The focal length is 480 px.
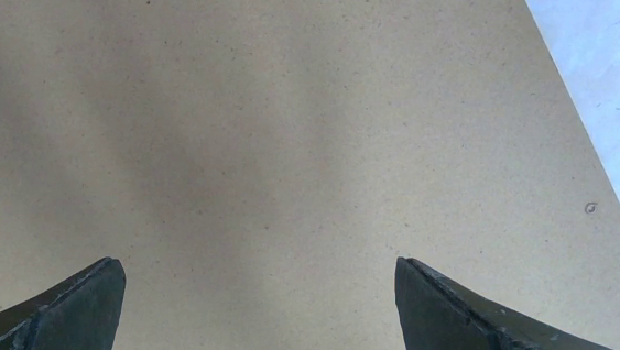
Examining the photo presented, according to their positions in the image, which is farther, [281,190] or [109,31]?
[281,190]

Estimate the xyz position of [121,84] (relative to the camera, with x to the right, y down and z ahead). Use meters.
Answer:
(-0.077, -0.037, 0.190)

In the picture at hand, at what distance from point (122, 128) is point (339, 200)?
10.0cm

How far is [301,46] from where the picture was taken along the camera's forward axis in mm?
198

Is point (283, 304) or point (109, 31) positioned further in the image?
point (283, 304)

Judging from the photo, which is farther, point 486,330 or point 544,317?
point 544,317

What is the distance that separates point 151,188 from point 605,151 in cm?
20.4

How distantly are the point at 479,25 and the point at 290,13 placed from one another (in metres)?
0.078

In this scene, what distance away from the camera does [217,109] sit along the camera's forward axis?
0.199 metres

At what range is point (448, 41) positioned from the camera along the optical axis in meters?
0.206

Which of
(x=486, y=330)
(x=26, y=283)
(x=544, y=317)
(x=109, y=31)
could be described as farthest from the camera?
(x=544, y=317)

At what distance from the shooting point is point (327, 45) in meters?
0.199

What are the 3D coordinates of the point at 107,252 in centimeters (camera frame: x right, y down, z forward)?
(-9.3, 3.5, 20.7)

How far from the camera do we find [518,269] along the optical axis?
0.239 m

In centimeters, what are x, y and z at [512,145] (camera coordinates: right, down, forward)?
(8.9, -1.3, 22.2)

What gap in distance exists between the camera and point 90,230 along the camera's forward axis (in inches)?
8.01

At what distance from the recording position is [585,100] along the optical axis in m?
0.222

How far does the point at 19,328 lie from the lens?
80 mm

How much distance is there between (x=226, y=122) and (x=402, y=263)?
9.7 cm

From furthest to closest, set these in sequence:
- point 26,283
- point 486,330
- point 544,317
point 544,317, point 26,283, point 486,330

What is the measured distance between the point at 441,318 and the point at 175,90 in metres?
0.137

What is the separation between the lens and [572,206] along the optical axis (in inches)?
9.22

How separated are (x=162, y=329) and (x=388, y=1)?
0.584 ft
